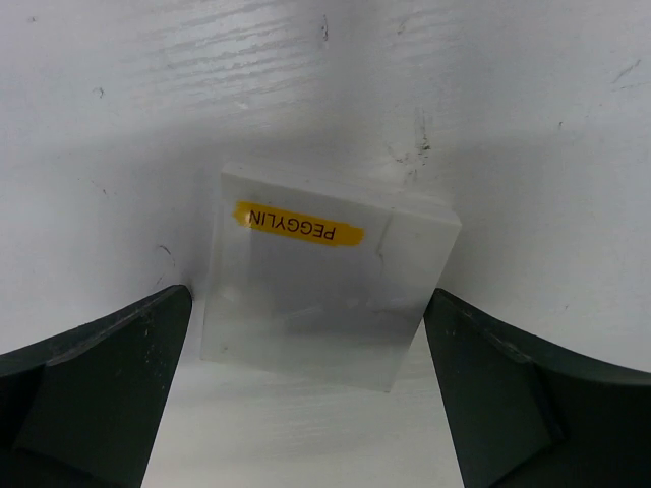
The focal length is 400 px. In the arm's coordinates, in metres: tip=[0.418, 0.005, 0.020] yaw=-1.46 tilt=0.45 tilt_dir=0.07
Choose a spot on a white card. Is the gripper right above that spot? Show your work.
White card: pixel (326, 275)
Where the gripper would land: (306, 295)
Offset right in the picture ~ 0.007 m
Offset up in the picture ~ 0.016 m
Picture right, in the arm's axes = (cos(yaw), sin(yaw)) = (cos(-1.46), sin(-1.46)) = (0.111, -0.994)
Picture up, in the arm's axes = (-sin(yaw), cos(yaw)) = (0.994, 0.111)
Move = offset right * picture right + offset up * picture up = 0.007 * (0.111, -0.994) + 0.016 * (0.994, 0.111) = (0.017, -0.005) m
Goal = tip + move = (0.418, 0.005) + (0.017, -0.005) = (0.435, 0.000) m
Length of the move = sqrt(0.017**2 + (-0.005)**2) = 0.018 m
Lined up (within 0.02 m)? 0.018 < 0.02, so yes
